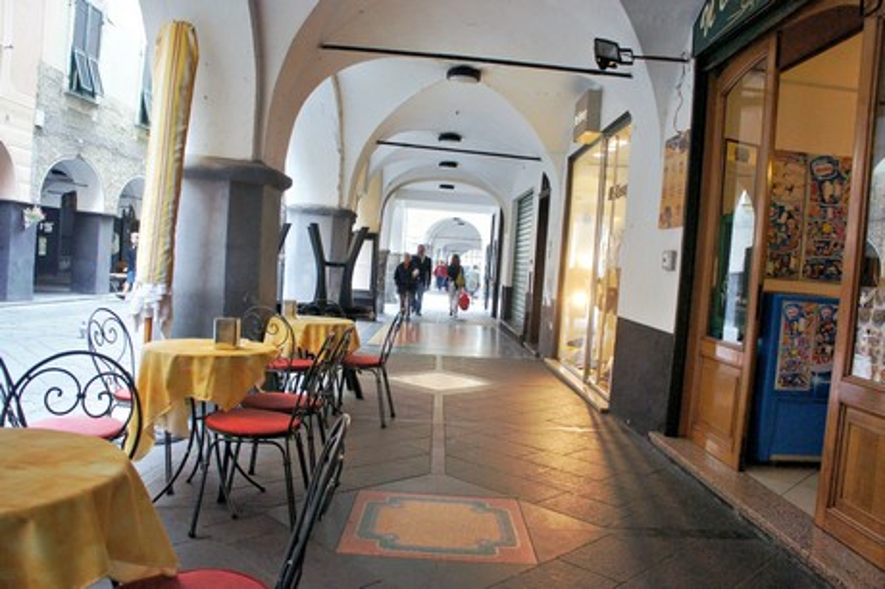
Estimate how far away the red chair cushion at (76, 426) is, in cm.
284.8
